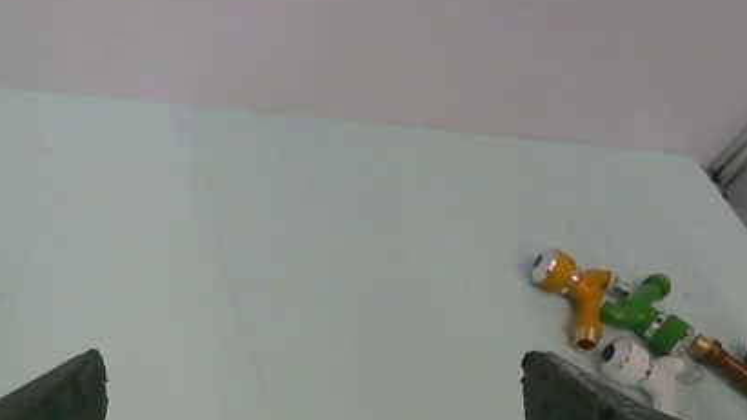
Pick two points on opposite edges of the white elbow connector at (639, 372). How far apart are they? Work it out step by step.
Physical size ≈ 8.0 cm
Edges: (601, 357), (677, 387)
Apparent size = sqrt((677 - 601)^2 + (387 - 357)^2) = 82 px
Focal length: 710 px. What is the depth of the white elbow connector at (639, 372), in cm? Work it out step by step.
Depth = focal length * physical size / apparent size = 710 * 8.0 / 82 = 69.3 cm
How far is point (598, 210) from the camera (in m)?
0.81
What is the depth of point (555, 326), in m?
0.67
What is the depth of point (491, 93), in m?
0.78
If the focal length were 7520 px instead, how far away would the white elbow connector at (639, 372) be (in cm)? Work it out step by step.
Depth = focal length * physical size / apparent size = 7520 * 8.0 / 82 = 733.7 cm
